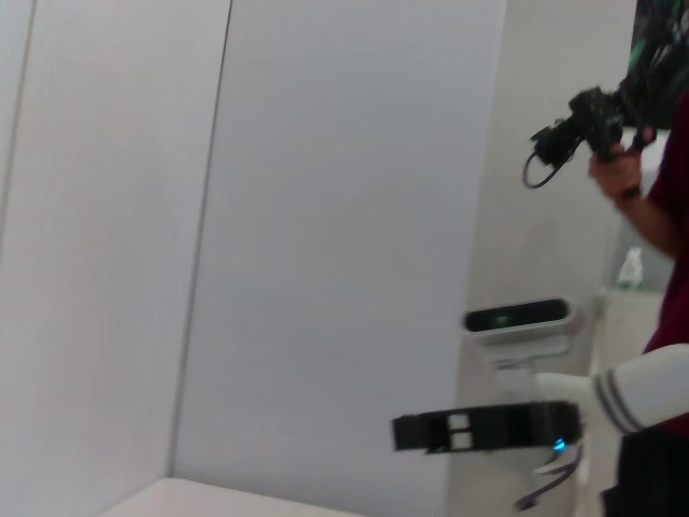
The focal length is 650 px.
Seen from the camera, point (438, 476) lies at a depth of 0.91 m.
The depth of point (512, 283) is 2.01 m.
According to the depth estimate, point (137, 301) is 0.80 m from the camera.
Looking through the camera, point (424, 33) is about 0.94 m away.
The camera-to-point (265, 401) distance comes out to 0.93 m.
